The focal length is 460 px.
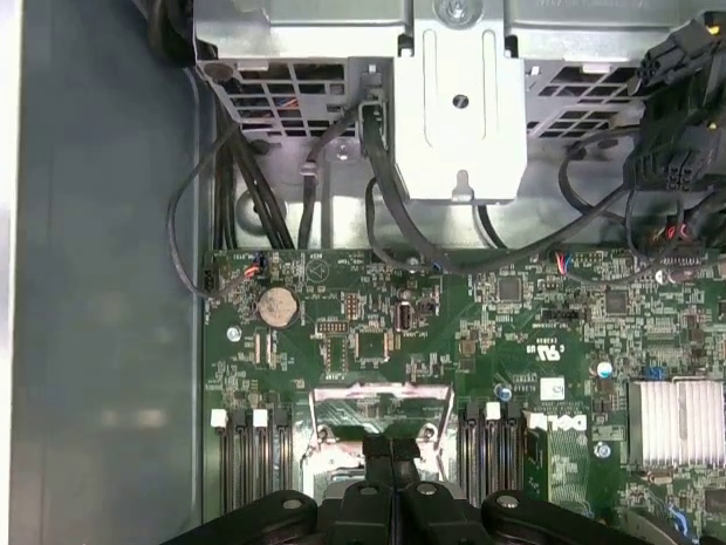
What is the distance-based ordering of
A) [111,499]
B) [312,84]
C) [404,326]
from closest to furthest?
[111,499]
[312,84]
[404,326]

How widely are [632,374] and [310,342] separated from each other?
0.176 metres

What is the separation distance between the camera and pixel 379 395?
0.246 meters

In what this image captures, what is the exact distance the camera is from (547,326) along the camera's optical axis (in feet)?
0.819

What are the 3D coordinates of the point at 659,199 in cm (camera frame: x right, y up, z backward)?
(17.1, 4.2, -26.4)

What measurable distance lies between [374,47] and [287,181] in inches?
4.33

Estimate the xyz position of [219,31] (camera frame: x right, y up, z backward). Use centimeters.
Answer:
(-5.3, 9.0, -17.2)

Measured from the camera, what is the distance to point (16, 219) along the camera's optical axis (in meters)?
0.108

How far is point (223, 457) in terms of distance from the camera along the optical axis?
240mm

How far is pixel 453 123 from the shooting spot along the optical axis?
0.170 m

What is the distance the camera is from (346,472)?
0.234 metres

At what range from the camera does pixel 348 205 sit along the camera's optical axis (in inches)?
10.45

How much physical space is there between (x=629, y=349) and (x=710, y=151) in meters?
0.121

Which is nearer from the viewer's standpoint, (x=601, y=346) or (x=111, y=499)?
(x=111, y=499)

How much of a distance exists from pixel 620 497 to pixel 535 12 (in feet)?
0.793

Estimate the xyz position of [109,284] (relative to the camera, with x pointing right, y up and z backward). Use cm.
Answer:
(-8.6, -0.4, -15.6)

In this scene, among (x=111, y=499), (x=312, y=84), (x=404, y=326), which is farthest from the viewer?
(x=404, y=326)

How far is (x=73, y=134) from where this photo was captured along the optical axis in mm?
134

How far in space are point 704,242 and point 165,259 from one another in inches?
11.07

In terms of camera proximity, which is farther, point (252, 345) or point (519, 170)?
point (252, 345)

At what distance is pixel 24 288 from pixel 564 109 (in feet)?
0.743

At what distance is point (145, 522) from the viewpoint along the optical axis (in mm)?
182

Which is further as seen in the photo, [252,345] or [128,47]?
[252,345]
